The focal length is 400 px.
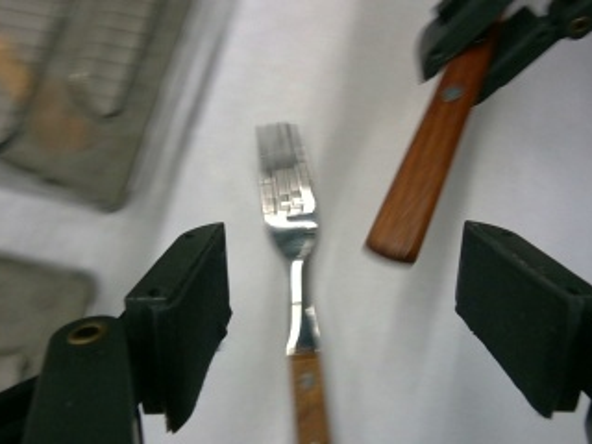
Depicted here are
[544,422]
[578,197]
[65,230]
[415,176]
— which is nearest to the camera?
[415,176]

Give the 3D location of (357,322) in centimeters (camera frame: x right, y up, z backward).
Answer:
(2.8, -4.6, -18.1)

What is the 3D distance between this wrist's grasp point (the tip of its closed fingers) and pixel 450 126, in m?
0.055

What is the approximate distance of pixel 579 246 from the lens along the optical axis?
17.9 centimetres

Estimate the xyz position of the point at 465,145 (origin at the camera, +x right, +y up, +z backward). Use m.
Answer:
(0.084, 0.038, -0.196)

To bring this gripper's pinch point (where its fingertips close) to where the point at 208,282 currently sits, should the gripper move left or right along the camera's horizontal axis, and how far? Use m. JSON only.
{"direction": "left", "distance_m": 0.033}

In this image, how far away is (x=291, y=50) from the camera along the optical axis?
21.8cm

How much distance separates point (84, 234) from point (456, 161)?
18.8 centimetres

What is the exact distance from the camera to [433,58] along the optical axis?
14.2cm

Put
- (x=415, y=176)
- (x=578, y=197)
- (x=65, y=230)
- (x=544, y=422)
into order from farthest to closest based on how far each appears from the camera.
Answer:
1. (x=65, y=230)
2. (x=578, y=197)
3. (x=544, y=422)
4. (x=415, y=176)

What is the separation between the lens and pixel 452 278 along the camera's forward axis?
18.1cm

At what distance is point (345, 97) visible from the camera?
8.22 inches

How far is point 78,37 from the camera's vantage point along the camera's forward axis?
0.527ft

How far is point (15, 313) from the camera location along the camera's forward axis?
0.189 metres

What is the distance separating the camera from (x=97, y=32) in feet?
0.545

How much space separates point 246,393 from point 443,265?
0.347ft

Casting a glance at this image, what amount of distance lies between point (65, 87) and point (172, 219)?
7.4cm

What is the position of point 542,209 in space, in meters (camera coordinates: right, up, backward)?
(0.117, 0.006, -0.184)

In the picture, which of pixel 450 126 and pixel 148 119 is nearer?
pixel 450 126

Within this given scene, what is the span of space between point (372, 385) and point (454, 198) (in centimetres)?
9.4

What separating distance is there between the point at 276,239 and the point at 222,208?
0.103 ft

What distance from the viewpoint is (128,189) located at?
0.205 m

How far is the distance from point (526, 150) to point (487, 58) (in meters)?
0.073

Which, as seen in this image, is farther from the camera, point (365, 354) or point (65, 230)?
point (65, 230)

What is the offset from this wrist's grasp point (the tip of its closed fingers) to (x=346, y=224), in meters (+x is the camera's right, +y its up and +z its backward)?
(0.010, 0.006, -0.079)

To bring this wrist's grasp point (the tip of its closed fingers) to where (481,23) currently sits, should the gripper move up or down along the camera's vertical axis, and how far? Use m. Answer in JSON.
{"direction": "up", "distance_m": 0.075}

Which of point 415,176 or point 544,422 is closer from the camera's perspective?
point 415,176
